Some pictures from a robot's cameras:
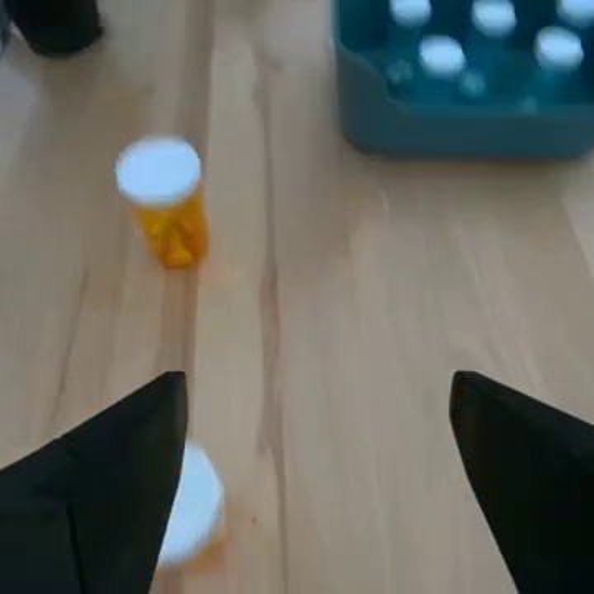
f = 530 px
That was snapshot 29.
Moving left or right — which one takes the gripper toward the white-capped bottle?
right

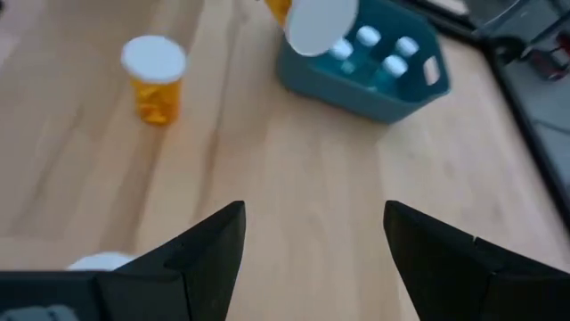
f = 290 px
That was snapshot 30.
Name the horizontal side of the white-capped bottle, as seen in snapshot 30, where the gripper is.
left

